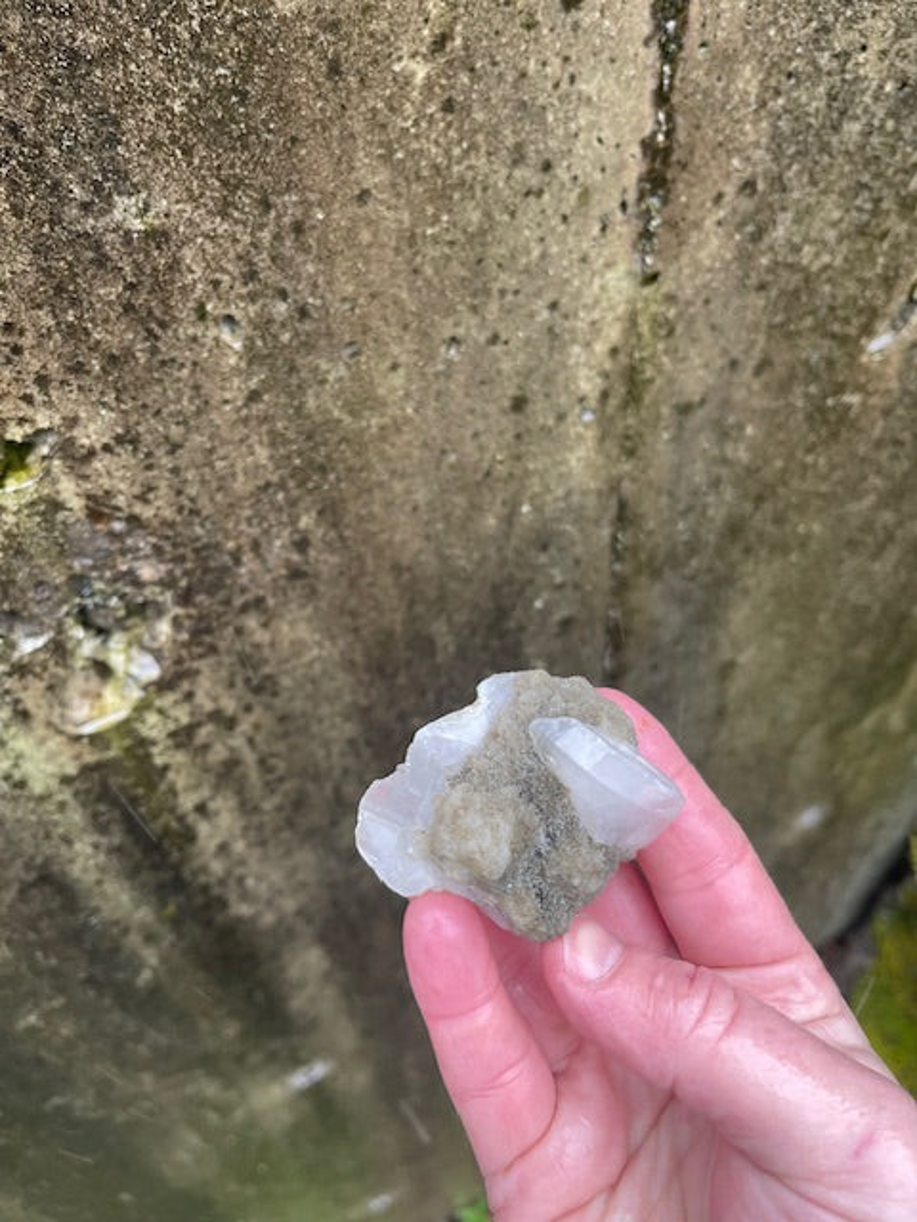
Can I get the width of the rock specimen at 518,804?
5.4 centimeters
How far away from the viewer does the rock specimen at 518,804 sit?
22.9 centimeters
